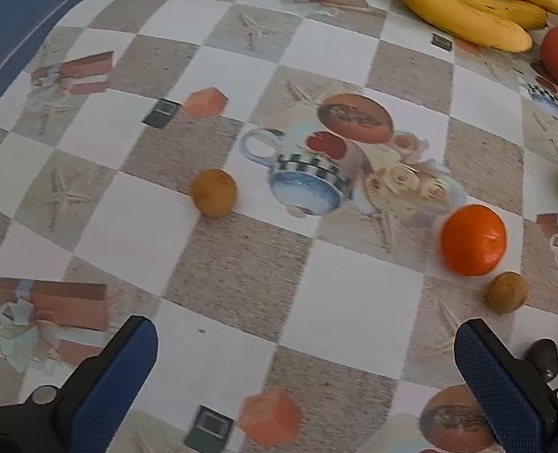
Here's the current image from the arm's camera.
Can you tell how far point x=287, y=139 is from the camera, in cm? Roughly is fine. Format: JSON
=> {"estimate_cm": 23}
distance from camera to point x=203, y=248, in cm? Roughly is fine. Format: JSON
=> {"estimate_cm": 20}
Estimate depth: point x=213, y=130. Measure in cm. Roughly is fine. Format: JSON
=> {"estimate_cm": 23}
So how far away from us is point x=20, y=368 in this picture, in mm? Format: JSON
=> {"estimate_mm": 167}
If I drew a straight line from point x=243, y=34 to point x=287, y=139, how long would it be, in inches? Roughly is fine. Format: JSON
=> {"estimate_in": 5}
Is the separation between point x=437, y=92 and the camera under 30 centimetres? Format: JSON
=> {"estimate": true}
